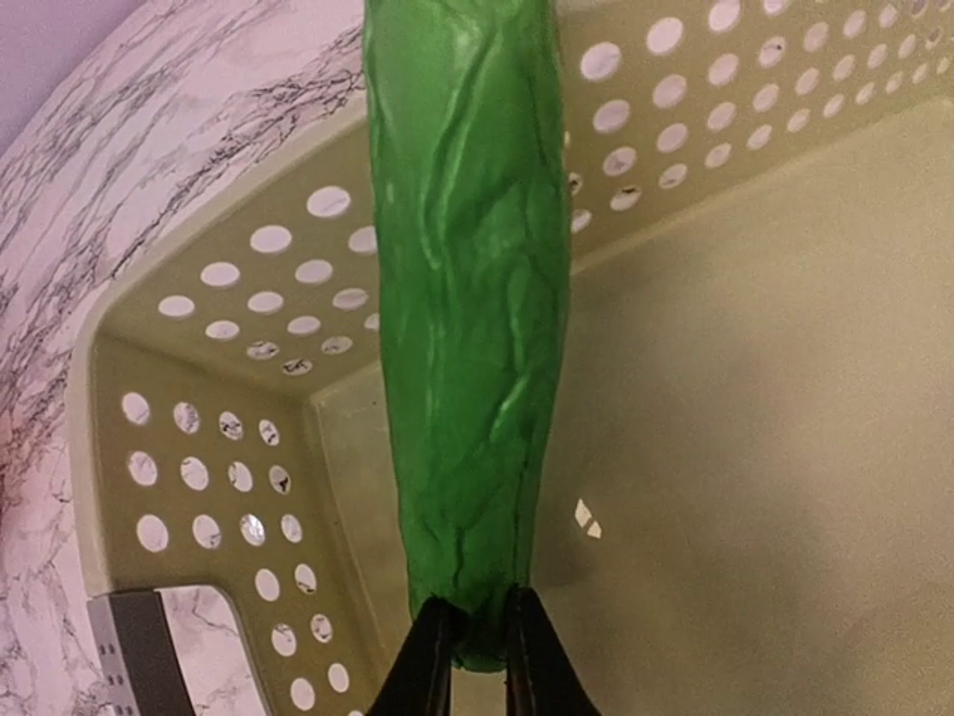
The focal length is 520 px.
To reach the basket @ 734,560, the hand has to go right.
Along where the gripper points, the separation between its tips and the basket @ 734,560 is 1.7 centimeters.
